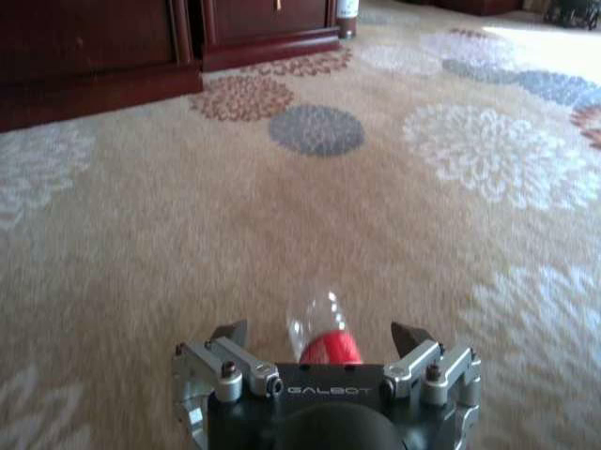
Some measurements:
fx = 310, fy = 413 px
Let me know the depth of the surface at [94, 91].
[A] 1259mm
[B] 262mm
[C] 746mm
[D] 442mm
[C] 746mm
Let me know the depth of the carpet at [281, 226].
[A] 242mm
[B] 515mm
[B] 515mm
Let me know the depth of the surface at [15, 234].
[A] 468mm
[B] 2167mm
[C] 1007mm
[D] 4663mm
[A] 468mm
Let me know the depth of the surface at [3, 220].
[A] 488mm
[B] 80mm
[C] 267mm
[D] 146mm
[A] 488mm
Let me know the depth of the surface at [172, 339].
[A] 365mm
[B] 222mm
[A] 365mm
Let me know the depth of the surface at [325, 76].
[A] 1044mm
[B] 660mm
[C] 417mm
[A] 1044mm
